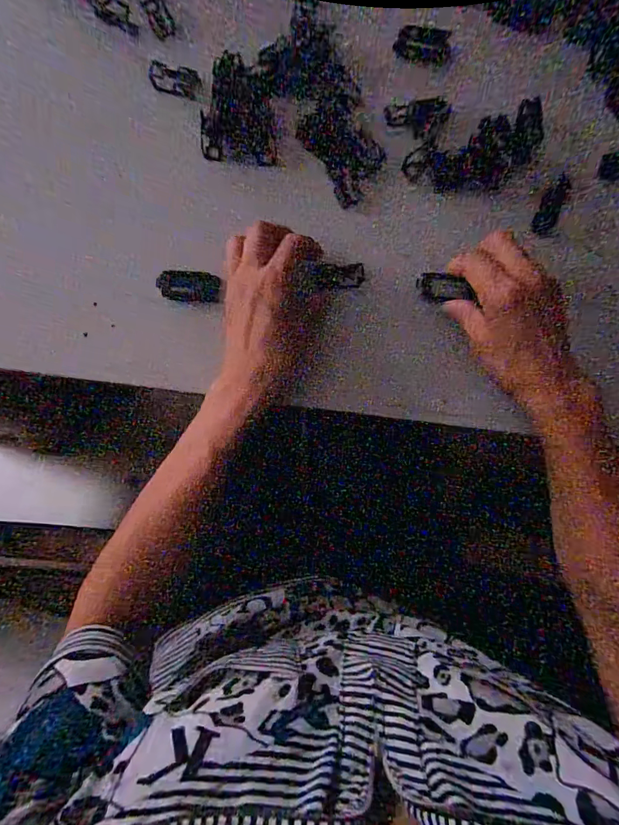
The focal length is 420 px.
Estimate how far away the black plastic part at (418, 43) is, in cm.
37.6
